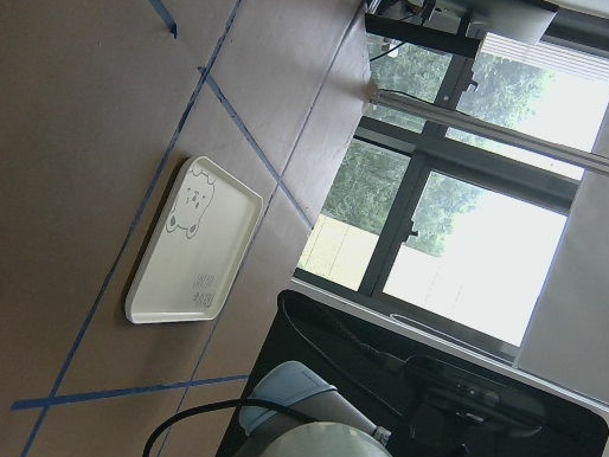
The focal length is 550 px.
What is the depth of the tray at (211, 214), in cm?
76.3
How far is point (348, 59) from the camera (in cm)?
114.1
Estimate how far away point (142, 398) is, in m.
0.79
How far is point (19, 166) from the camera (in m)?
0.42
